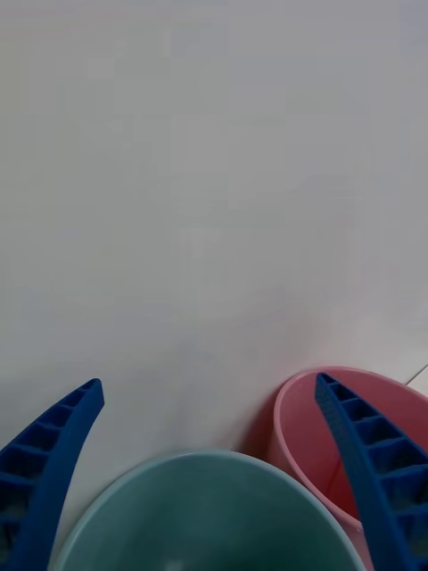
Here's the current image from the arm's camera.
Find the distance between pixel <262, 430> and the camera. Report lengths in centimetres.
32.6 centimetres
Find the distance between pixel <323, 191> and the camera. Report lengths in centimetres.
23.3 centimetres
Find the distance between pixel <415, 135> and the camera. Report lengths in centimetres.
28.4 centimetres
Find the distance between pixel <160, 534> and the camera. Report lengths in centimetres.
24.3 centimetres
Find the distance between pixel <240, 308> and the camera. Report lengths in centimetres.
22.8 centimetres
